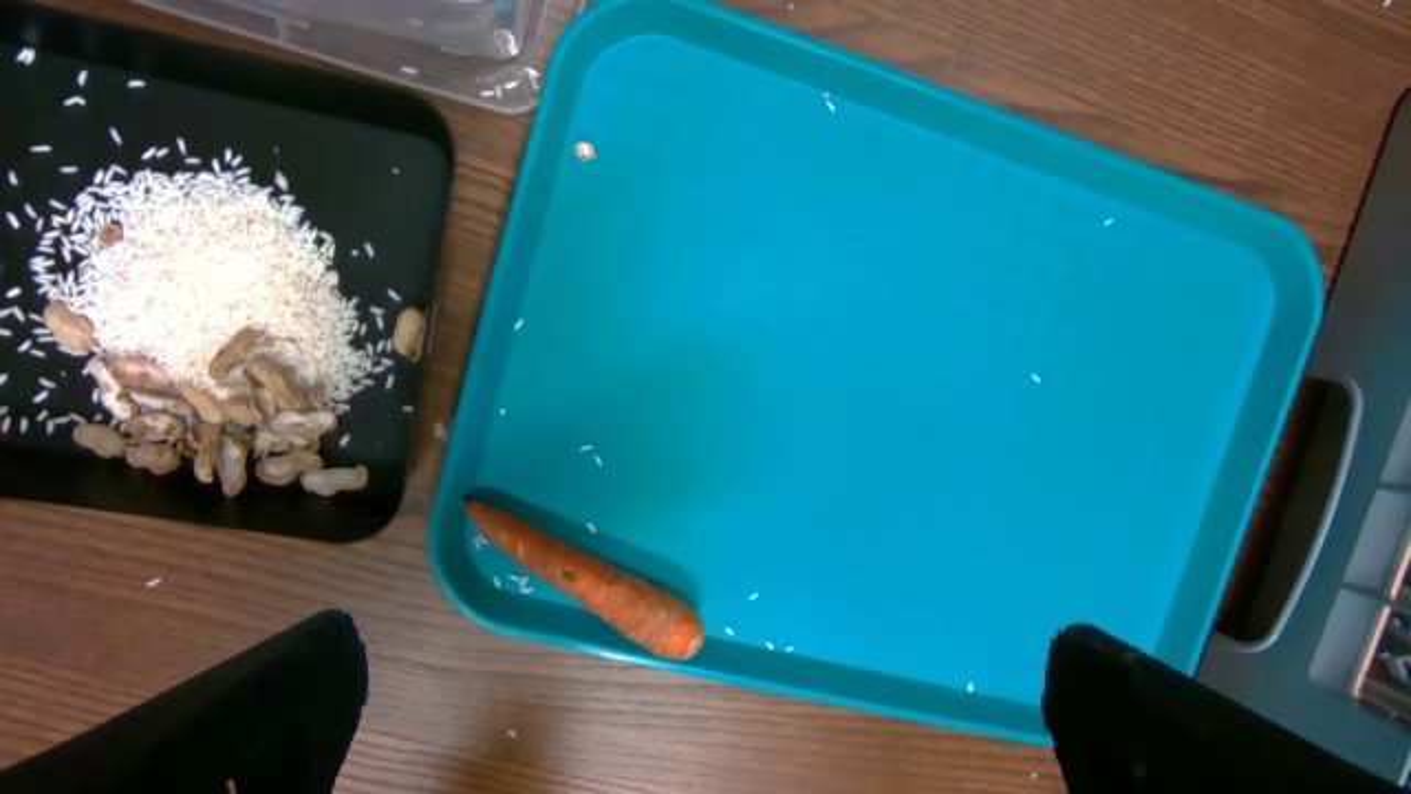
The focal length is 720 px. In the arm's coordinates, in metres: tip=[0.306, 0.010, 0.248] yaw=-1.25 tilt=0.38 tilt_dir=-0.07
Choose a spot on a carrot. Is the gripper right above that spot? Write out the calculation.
Carrot: pixel (587, 578)
Spot straight below the gripper: (625, 412)
Error right in the image ≈ -0.019 m
Error up in the image ≈ -0.074 m
Image right, in the arm's axes = (cos(yaw), sin(yaw)) = (cos(-1.25), sin(-1.25)) = (0.315, -0.949)
Image up, in the arm's axes = (-sin(yaw), cos(yaw)) = (0.949, 0.315)
Move = error right × image right + error up × image up = -0.019 × (0.315, -0.949) + (-0.074) × (0.949, 0.315) = (-0.076, -0.005) m
Target = tip + move = (0.306, 0.010) + (-0.076, -0.005) = (0.230, 0.005) m
Length of the move = √((-0.076)² + (-0.005)²) = 0.076 m
Lined up (within 0.02 m)? 0.076 ≥ 0.02, so no
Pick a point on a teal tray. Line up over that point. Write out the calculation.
Teal tray: pixel (885, 331)
Spot straight below the gripper: (625, 412)
Error right in the image ≈ 0.128 m
Error up in the image ≈ 0.040 m
Image right, in the arm's axes = (cos(yaw), sin(yaw)) = (cos(-1.25), sin(-1.25)) = (0.315, -0.949)
Image up, in the arm's axes = (-sin(yaw), cos(yaw)) = (0.949, 0.315)
Move = error right × image right + error up × image up = 0.128 × (0.315, -0.949) + 0.040 × (0.949, 0.315) = (0.078, -0.109) m
Target = tip + move = (0.306, 0.010) + (0.078, -0.109) = (0.384, -0.099) m
Length of the move = √(0.078² + (-0.109)²) = 0.134 m
Lined up before moving (within 0.02 m)? 0.134 ≥ 0.02, so no
